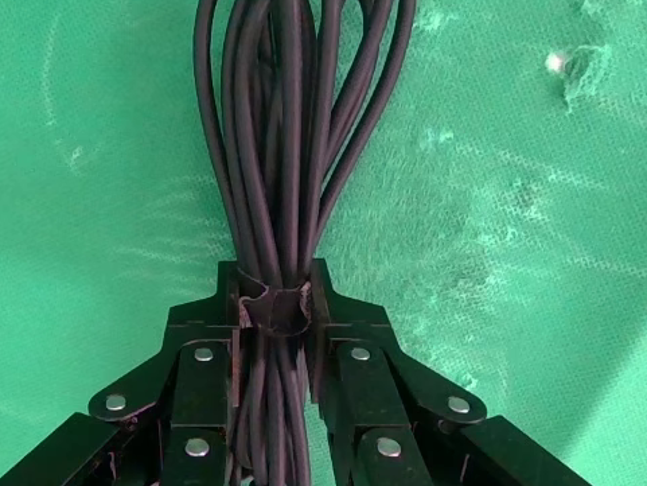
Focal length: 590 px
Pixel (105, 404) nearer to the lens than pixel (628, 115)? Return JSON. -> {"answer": true}
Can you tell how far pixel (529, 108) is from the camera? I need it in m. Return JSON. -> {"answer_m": 0.160}
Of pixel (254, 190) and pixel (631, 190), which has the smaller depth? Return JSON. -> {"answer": "pixel (254, 190)"}
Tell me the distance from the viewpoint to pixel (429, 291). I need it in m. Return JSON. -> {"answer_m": 0.173}
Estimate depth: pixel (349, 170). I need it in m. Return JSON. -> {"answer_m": 0.151}
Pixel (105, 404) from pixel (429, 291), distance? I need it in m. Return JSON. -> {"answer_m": 0.101}
